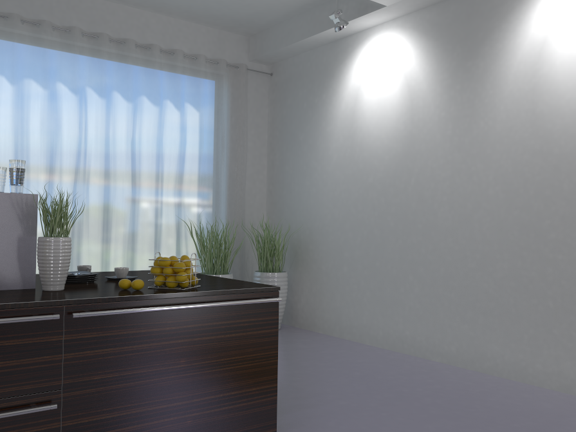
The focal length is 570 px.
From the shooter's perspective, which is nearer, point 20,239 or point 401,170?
point 20,239

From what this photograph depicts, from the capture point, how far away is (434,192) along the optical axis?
5107mm

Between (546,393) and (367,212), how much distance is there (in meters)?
2.34

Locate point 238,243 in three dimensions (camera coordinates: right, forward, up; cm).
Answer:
(-59, 682, -33)

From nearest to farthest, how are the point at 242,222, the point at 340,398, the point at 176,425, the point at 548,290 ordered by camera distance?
the point at 176,425, the point at 340,398, the point at 548,290, the point at 242,222

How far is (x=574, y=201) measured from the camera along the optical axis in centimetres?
411

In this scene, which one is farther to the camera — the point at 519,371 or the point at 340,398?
the point at 519,371

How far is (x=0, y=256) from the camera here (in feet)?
8.56

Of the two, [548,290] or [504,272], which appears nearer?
[548,290]

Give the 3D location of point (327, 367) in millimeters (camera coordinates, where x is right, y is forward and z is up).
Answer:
(331, 4750, -1262)

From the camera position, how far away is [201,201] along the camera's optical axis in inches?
258

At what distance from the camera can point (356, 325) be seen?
5.86 meters

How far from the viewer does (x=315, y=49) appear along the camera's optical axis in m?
6.49

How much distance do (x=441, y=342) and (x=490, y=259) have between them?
887 millimetres

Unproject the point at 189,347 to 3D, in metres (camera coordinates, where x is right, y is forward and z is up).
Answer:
(-0.46, 2.66, -0.61)

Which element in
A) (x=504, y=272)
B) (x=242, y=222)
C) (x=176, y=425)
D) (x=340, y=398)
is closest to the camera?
(x=176, y=425)

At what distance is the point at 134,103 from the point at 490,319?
162 inches

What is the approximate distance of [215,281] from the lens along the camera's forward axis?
3.18 metres

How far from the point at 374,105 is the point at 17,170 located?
3837mm

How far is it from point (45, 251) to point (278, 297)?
3.77 feet

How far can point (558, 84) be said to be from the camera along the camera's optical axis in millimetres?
4229

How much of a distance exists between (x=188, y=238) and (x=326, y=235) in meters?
1.56

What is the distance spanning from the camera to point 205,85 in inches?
259
